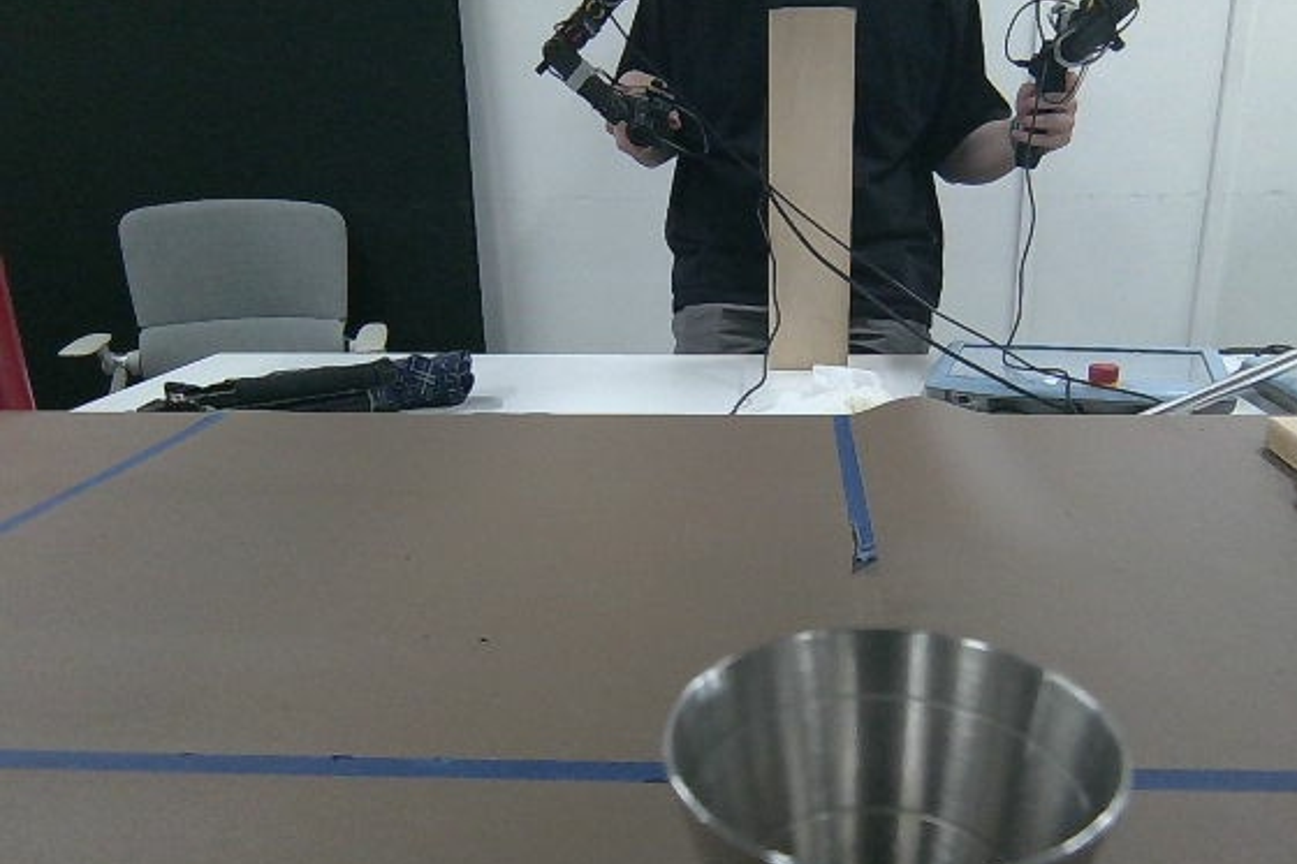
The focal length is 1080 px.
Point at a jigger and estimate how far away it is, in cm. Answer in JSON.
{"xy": [904, 795], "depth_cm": 13.7}
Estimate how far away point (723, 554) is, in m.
0.47
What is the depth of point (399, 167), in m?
2.33
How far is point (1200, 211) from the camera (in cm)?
246.0
